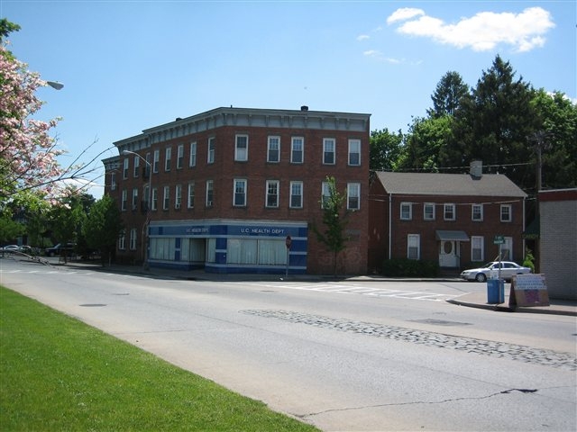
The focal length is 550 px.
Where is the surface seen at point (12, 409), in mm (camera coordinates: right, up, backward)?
(-2763, -1934, -5508)

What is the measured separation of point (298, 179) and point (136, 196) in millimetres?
20668

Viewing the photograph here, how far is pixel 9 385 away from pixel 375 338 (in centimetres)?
774

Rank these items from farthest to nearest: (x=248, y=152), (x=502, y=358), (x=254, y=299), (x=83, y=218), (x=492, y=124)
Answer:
(x=492, y=124)
(x=83, y=218)
(x=248, y=152)
(x=254, y=299)
(x=502, y=358)

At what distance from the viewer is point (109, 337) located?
10.9m

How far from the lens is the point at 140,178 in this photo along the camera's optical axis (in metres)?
54.2

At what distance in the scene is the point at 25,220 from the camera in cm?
870

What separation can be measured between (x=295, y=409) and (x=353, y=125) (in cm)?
3702

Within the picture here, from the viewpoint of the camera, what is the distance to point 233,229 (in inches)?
1608

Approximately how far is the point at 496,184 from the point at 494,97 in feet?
65.2

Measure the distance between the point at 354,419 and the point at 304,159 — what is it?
36076 mm

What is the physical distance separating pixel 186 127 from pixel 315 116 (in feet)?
37.9

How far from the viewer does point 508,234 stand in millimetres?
46656

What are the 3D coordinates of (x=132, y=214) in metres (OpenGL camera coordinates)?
(-15.72, 0.14, -55.38)

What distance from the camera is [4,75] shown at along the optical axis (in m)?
5.68

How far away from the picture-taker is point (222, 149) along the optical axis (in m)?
41.5

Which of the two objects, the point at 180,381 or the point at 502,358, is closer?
the point at 180,381

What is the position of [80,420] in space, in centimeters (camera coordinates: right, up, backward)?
(-200, -197, -530)

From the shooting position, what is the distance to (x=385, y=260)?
1732 inches

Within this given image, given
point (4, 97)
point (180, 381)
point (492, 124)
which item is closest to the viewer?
point (4, 97)

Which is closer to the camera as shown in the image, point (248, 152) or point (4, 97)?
point (4, 97)

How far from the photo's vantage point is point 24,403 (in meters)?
5.70
